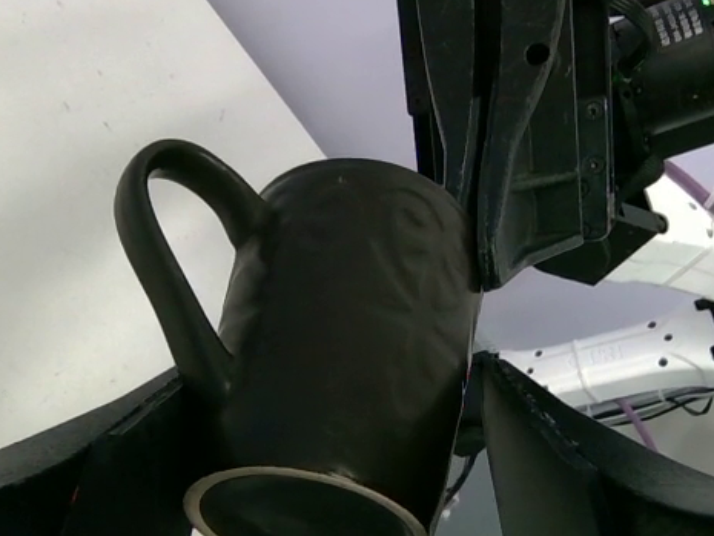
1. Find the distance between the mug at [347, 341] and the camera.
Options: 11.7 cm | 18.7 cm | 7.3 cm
11.7 cm
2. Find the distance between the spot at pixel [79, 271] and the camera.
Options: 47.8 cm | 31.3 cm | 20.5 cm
47.8 cm
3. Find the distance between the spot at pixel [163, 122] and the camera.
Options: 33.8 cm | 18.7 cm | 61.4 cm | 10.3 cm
61.4 cm
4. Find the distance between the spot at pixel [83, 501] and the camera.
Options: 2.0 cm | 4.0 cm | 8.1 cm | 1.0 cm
8.1 cm
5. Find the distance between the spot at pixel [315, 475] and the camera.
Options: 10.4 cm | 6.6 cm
10.4 cm
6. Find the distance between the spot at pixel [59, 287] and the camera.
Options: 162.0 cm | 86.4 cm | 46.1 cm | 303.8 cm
46.1 cm
